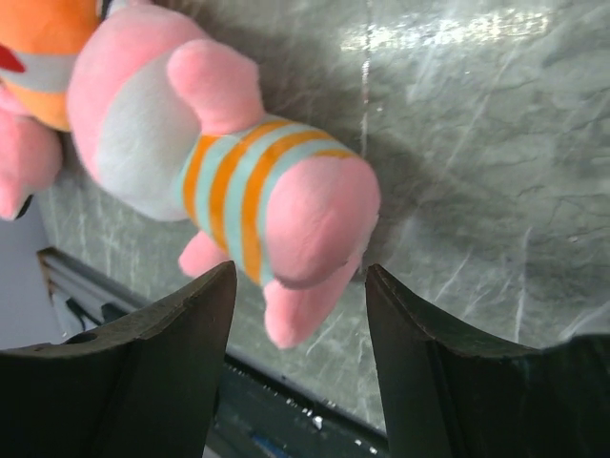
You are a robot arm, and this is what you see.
Pushed sideways the long way to the frame's border, which border does the pink toy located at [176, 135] hit, left or right?
right

In a sideways sweep starting at the far left edge of the camera view, does the gripper line up with the pink toy after or before its current spot?
before

